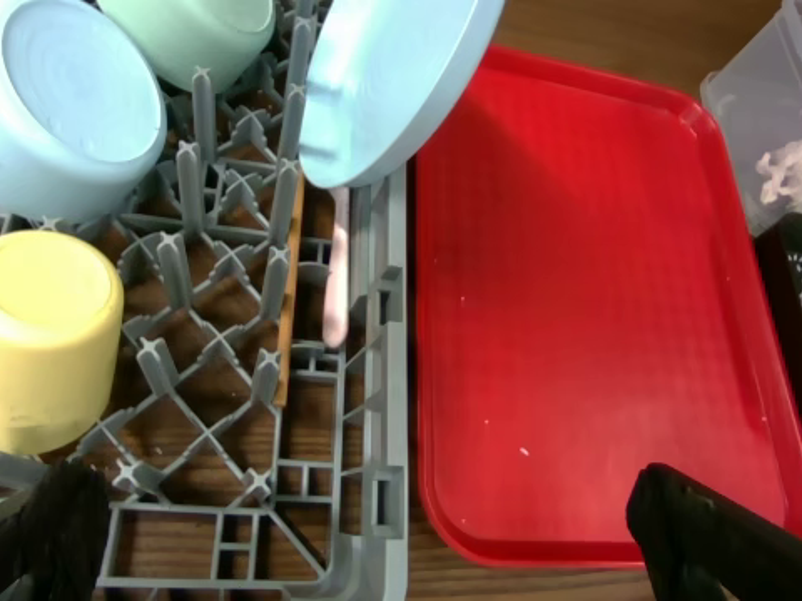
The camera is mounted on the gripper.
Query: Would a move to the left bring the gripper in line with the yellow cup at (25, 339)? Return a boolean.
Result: True
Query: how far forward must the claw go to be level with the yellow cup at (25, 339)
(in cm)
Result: 10 cm or so.
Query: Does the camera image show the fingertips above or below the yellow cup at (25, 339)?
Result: The fingertips appear below the yellow cup at (25, 339) in the camera image.
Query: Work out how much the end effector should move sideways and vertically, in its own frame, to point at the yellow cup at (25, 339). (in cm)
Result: Shift 13 cm left and 3 cm down.
